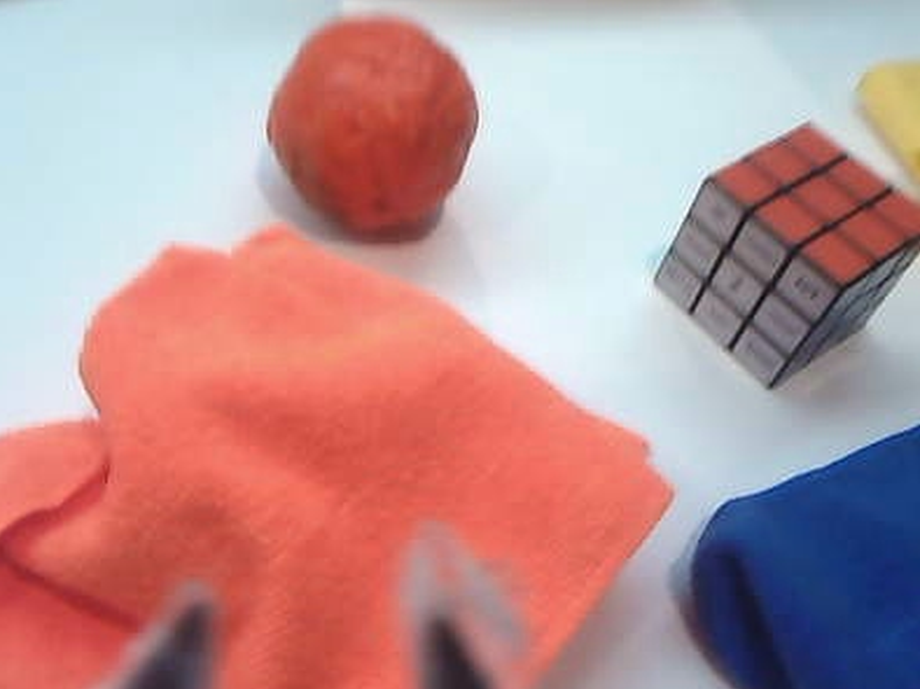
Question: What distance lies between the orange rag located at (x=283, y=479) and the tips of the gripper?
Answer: 6.7 inches from the fingertips.

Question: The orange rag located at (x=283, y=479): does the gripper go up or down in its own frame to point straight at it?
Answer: It's down.

